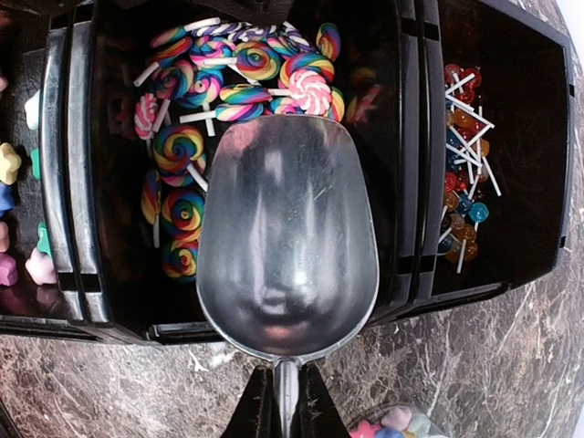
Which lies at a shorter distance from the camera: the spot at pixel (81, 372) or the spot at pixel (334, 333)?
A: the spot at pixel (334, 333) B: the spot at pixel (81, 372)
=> A
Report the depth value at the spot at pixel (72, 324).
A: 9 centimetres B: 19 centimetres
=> A
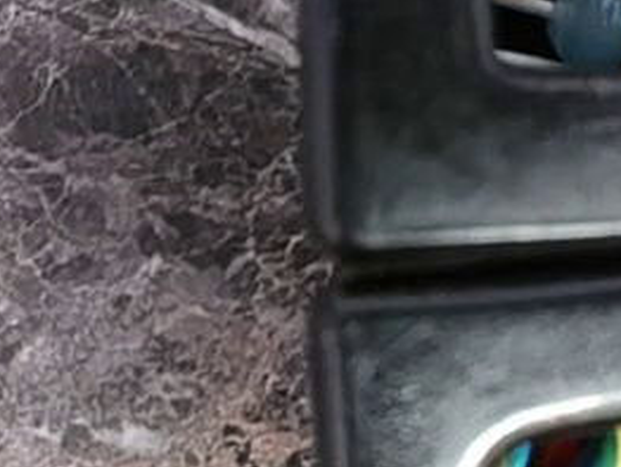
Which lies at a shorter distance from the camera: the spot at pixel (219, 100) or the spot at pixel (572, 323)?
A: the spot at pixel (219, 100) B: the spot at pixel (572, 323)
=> B
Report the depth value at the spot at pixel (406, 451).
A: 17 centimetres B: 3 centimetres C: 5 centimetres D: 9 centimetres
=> C
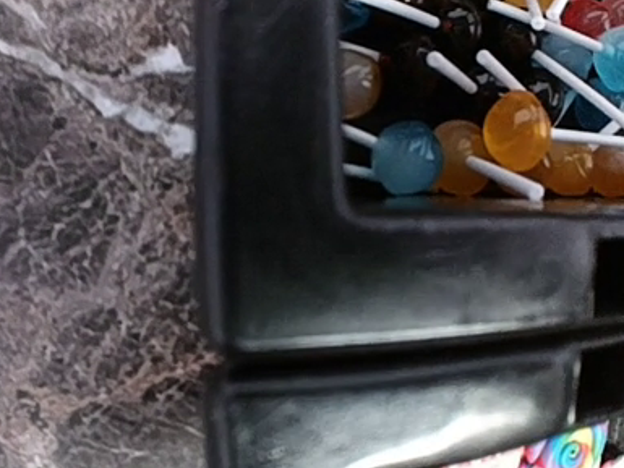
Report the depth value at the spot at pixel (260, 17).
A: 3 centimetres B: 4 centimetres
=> B
